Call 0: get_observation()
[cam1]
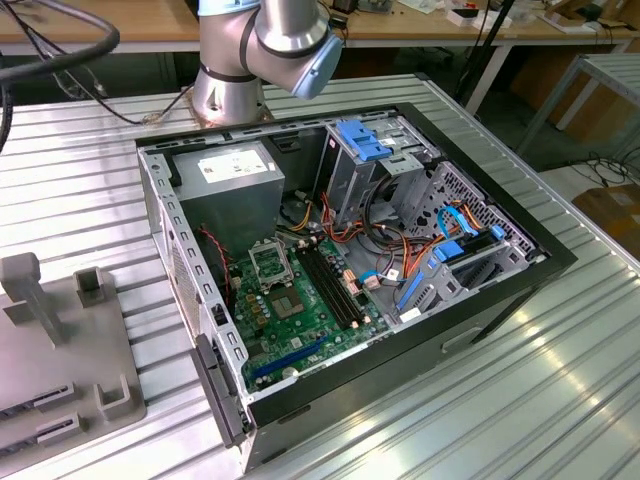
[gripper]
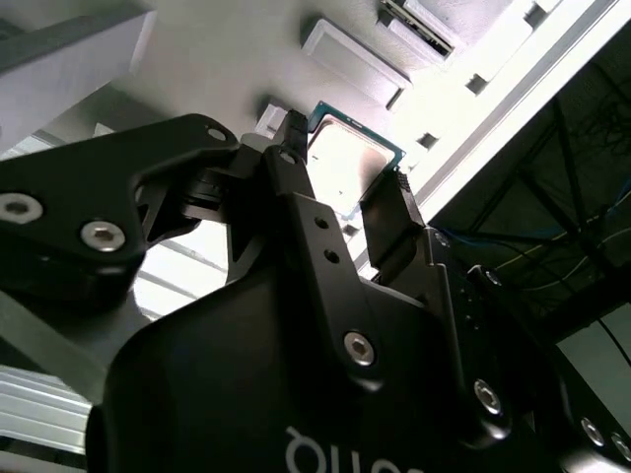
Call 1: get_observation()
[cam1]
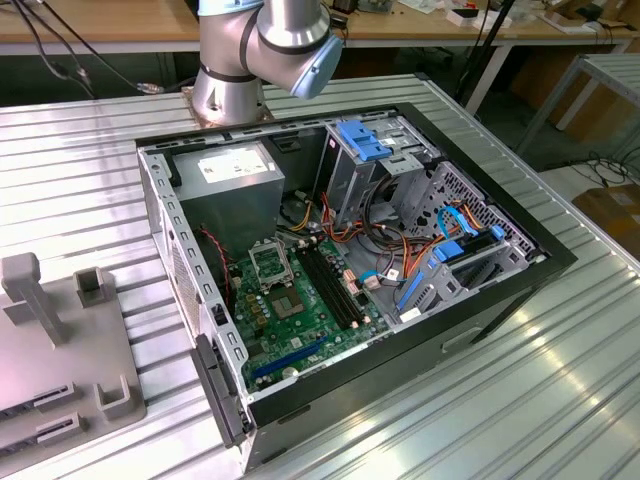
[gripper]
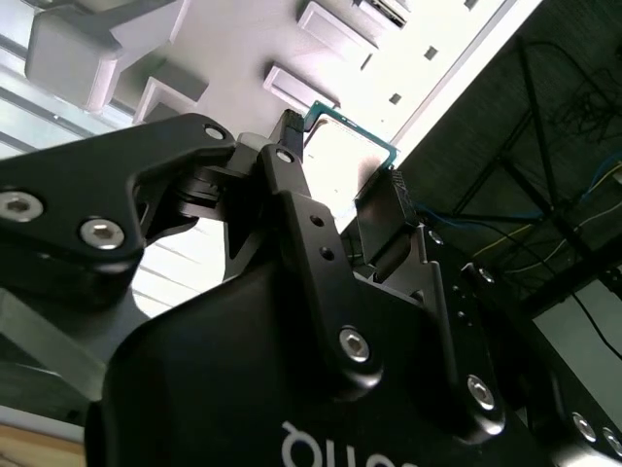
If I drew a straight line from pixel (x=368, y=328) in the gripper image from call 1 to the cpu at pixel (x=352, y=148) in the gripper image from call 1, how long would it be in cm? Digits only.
9

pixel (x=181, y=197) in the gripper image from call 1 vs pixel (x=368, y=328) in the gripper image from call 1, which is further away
pixel (x=181, y=197) in the gripper image from call 1

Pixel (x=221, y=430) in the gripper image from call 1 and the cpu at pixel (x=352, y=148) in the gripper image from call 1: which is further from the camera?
cpu at pixel (x=352, y=148) in the gripper image from call 1

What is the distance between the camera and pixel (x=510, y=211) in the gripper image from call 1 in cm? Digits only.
134

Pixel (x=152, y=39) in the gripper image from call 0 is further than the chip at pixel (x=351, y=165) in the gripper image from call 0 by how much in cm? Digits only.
4

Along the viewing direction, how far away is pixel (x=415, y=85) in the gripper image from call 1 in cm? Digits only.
29

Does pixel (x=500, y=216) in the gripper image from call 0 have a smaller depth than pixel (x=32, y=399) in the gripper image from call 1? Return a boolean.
True

